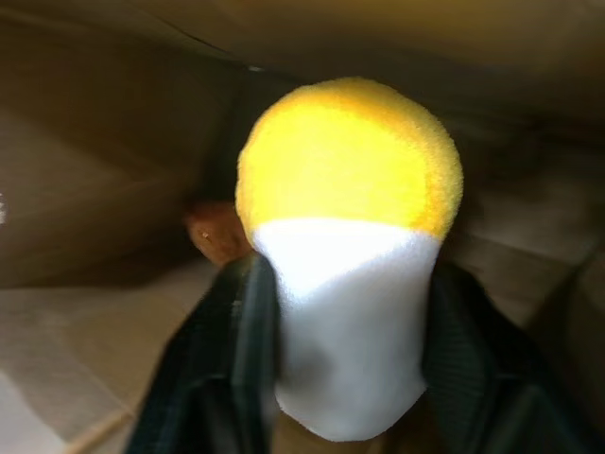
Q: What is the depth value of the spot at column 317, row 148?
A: 2.9 inches
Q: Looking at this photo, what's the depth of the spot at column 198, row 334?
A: 2.6 inches
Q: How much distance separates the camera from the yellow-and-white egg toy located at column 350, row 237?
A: 2.8 inches
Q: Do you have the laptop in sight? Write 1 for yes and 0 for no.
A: 0
